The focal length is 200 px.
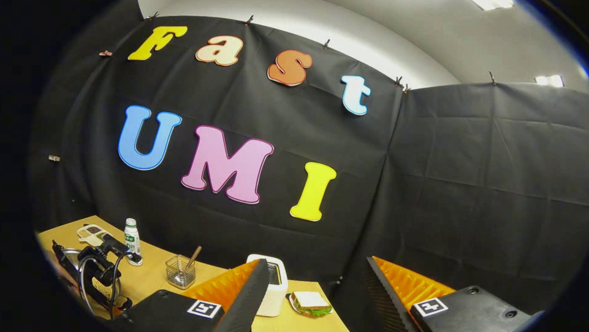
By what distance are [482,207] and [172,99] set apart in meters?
1.563

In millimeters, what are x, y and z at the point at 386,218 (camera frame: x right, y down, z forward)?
(493, 321, 944)

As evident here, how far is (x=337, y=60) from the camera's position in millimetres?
1046

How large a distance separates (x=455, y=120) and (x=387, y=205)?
0.687 metres

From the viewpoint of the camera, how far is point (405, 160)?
3.226 ft

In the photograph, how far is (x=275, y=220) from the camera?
0.887 m

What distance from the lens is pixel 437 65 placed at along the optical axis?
1.520 meters

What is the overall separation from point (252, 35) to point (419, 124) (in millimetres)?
1181

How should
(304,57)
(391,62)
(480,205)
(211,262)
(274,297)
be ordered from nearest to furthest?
(274,297) < (480,205) < (211,262) < (304,57) < (391,62)

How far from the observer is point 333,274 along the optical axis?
94.3 cm

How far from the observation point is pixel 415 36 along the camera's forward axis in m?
1.340

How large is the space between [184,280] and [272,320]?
1.008 ft

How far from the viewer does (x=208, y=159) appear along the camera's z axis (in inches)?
32.93

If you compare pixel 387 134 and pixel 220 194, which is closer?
pixel 220 194

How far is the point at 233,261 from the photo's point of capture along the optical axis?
81.5 centimetres

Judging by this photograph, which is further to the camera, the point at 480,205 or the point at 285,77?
the point at 285,77

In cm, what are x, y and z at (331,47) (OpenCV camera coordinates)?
(22.8, -94.6, 113.0)

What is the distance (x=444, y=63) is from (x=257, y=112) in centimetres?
220.0

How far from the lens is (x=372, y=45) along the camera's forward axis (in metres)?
1.273

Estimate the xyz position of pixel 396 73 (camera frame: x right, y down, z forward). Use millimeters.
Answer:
(795, -858, 1266)

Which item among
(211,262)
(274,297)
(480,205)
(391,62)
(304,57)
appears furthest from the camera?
(391,62)

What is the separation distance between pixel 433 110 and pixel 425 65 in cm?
107.3

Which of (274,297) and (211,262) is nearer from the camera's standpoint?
(274,297)
